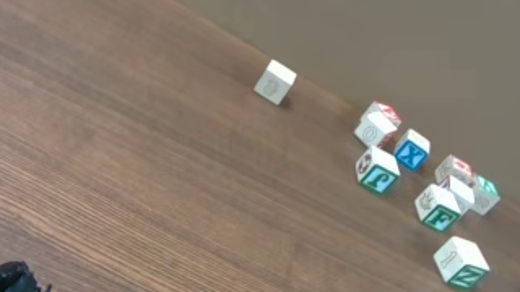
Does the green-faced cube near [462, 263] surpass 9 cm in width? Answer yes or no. No.
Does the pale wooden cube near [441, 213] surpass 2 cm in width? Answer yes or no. Yes.
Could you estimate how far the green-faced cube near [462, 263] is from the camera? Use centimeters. The range from the camera to the green-faced cube near [462, 263] is 45.1 cm.
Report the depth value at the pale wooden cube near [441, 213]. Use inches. From the lens, the pale wooden cube near [441, 213] is about 20.3 in away.
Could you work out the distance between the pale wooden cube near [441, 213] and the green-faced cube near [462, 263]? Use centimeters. Measured in 3D, the distance from the pale wooden cube near [441, 213] to the green-faced cube near [462, 263] is 7.2 cm.
